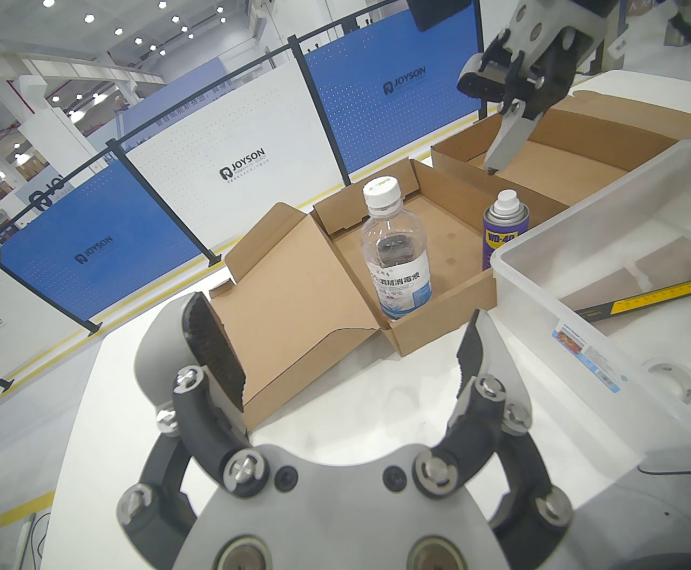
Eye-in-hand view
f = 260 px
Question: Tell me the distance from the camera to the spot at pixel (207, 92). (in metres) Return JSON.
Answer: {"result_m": 1.86}

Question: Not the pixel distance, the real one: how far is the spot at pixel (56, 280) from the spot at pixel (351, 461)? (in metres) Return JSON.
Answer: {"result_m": 3.27}

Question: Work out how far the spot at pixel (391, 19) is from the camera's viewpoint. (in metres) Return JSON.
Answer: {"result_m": 1.78}

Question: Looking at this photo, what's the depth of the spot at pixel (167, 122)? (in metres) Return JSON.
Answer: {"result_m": 1.89}

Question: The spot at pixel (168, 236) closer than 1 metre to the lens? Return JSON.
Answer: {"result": false}

